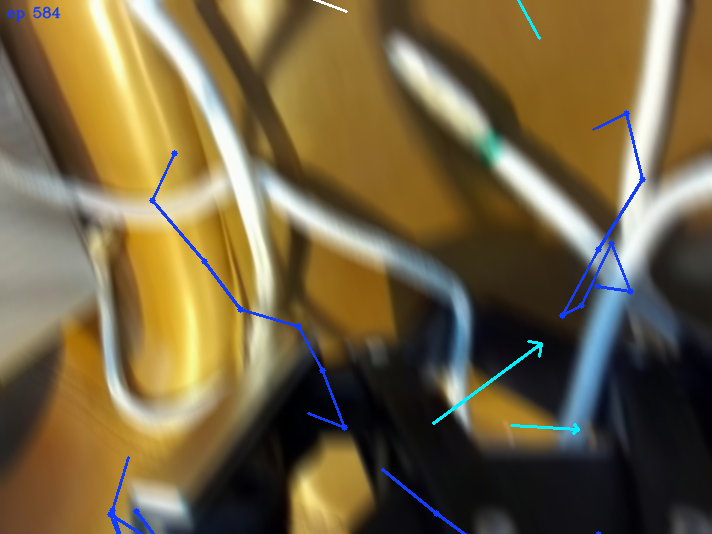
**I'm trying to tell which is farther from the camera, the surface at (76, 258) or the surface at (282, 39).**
The surface at (76, 258)

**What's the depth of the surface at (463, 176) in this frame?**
13.9 centimeters

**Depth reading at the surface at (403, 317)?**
17.1 centimeters

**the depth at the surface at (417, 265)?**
15.0 centimeters

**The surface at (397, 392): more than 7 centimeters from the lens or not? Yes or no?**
Yes

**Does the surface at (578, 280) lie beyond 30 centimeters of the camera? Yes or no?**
No

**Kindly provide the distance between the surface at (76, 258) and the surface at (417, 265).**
16.2 centimeters

